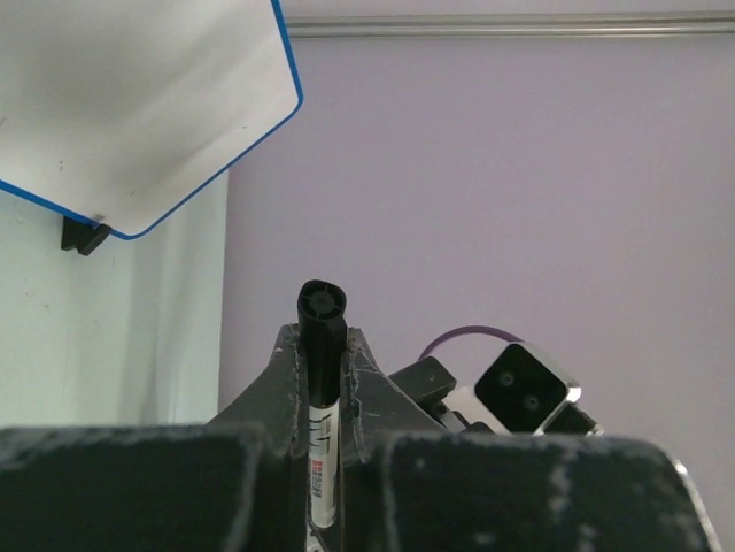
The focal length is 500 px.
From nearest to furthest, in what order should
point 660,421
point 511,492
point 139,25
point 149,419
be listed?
point 511,492
point 139,25
point 149,419
point 660,421

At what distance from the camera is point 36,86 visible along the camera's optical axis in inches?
9.60

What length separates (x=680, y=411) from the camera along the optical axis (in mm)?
835

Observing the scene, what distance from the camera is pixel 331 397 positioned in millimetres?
110

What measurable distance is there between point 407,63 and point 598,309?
0.544m

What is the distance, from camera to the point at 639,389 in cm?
83.9

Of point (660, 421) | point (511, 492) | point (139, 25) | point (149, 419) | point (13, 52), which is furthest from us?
point (660, 421)

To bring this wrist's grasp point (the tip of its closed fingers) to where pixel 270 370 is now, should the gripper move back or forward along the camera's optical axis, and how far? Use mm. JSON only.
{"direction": "back", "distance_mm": 45}

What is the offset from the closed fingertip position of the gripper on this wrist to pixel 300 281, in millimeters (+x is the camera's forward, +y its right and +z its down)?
(712, -107, -10)

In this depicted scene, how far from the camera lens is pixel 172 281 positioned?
1.979 ft

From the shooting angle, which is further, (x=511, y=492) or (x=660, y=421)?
(x=660, y=421)

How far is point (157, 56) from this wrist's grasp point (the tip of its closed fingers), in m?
0.234

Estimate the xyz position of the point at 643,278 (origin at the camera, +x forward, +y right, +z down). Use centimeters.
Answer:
(85.6, 46.1, 0.5)

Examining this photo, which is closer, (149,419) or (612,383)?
(149,419)

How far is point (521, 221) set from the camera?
2.849ft

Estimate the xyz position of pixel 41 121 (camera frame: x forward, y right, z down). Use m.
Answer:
(0.264, -0.183, -0.087)

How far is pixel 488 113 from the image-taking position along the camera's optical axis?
34.99 inches

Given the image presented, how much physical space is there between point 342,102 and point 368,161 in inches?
4.72

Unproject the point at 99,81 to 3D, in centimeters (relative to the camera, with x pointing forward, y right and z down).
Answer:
(27.0, -15.3, -11.1)

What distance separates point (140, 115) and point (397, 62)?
0.678 meters

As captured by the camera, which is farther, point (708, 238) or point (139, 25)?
point (708, 238)

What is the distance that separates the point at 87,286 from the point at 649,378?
33.09 inches

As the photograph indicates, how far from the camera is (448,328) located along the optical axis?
0.850 meters

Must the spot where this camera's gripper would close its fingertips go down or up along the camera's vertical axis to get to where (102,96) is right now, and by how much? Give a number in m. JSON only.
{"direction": "up", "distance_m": 0.126}

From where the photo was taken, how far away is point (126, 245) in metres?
0.483

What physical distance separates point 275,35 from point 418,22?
0.617 metres

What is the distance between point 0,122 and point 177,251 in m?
0.375
